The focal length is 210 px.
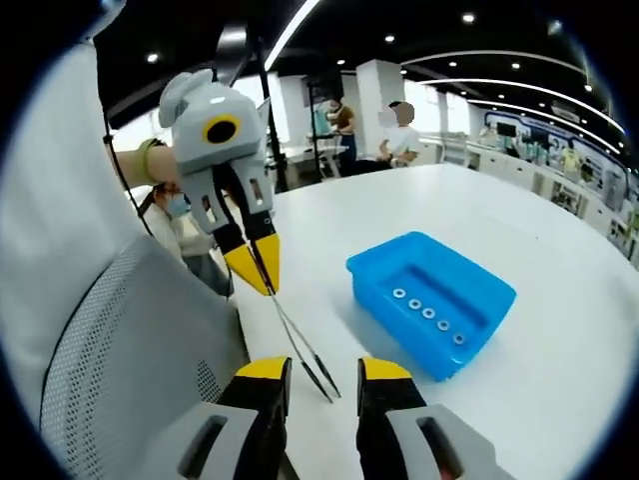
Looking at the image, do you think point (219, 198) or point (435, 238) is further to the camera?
point (435, 238)

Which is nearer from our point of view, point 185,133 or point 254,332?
point 185,133

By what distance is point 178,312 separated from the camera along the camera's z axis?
0.182 meters

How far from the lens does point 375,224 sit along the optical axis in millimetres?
420

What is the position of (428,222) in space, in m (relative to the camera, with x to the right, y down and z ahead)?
(0.224, -0.073, 0.402)

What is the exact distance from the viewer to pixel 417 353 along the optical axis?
166 mm

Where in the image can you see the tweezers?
(311, 373)

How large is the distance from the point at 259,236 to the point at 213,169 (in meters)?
0.077

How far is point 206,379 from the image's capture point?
16.2cm

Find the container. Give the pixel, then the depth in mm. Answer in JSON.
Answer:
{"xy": [430, 295], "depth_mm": 237}

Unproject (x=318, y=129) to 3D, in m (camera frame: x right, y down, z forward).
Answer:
(-0.044, -1.198, 1.723)

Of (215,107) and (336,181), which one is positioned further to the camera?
(336,181)

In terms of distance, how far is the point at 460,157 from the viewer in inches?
86.24

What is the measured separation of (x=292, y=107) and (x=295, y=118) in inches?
10.75

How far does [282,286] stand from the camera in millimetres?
298

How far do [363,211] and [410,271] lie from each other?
0.798 ft

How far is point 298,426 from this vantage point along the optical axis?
0.449 feet

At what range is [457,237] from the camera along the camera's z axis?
0.342 metres

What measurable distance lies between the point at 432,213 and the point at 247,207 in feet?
1.385
